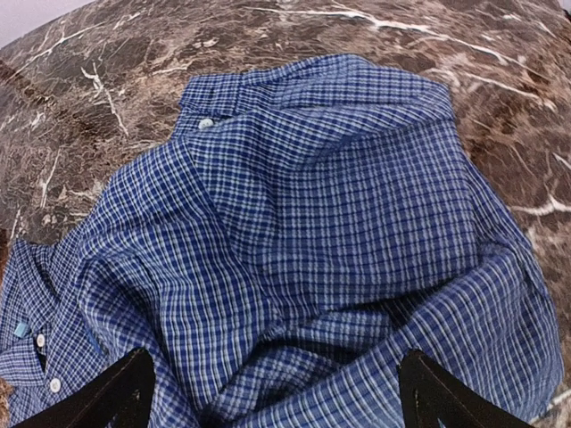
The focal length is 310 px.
[request] how much to nudge the hand left or right for the white button near (56, 383)
[reply] Left 18.9 cm.
[request] Verify: TCP axis passes within 5 cm of the garment near (312, 236). Reply YES or NO.
[reply] YES.
[request] From the tips of the fingers, how far forward along the approach axis is the garment near (312, 236)?
[reply] 10.3 cm.
[request] What's the approach distance from the fingertips to the white button near (56, 383)?
[reply] 4.2 cm.
[request] Tell me the up/down offset of the white button near (56, 383) relative to the end effector's line of sight in the wrist image.
[reply] Down 12.3 cm.
